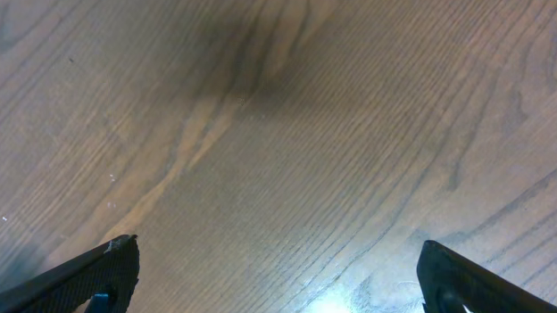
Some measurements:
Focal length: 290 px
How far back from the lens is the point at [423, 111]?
24.4 cm.
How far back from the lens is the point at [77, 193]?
29.2 cm.
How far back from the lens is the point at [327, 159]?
25.5 cm.
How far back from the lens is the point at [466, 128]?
23.9 cm.
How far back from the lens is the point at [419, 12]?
24.8 cm.
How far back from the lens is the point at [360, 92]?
25.3 cm.
